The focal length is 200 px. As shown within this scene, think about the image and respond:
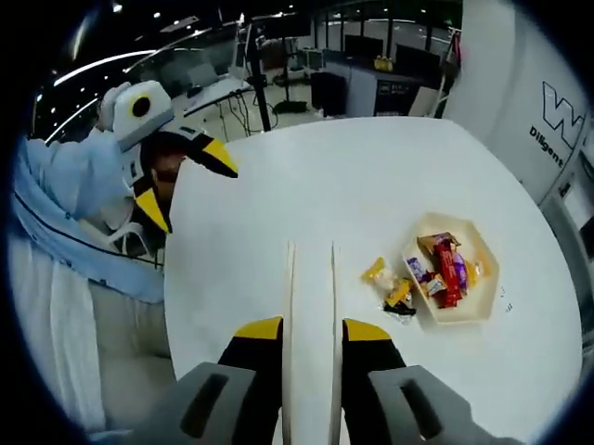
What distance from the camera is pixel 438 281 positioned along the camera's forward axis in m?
0.234

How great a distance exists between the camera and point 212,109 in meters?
2.796

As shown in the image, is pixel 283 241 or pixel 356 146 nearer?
pixel 283 241

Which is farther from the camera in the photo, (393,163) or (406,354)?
(393,163)

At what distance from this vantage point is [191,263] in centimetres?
30.2

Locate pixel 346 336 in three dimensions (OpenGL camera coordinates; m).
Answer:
(0.019, -0.052, -0.087)

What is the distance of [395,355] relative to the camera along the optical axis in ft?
0.221

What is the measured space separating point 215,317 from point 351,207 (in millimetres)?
301

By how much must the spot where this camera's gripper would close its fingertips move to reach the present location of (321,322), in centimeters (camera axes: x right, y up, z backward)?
(0.6, -6.8, -12.1)

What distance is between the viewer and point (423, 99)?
162.6 centimetres

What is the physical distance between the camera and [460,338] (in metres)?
0.207

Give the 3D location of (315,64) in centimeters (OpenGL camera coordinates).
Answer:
(14.1, 393.5, -333.0)

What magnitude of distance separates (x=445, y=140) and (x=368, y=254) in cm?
60.6

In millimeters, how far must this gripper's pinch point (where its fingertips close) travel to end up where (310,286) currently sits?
153

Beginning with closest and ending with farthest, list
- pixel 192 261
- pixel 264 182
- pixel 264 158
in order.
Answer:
pixel 192 261
pixel 264 182
pixel 264 158

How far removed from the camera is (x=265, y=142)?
50.4cm

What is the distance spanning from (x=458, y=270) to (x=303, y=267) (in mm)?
253

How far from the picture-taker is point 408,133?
1.756 feet

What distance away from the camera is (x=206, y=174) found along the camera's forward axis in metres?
0.440

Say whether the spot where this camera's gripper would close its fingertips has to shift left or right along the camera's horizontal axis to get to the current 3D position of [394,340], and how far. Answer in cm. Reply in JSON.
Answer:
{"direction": "right", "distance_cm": 10.9}

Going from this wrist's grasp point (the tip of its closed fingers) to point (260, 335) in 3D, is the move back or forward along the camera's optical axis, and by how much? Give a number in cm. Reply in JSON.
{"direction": "back", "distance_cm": 4.5}

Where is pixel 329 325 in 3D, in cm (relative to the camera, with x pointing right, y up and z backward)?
(2.7, -12.8, -24.6)

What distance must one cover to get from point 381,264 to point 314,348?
0.158m

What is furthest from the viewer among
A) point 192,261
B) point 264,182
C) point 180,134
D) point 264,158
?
point 264,158

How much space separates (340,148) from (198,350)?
1.733ft

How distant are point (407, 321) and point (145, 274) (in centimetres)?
45.1
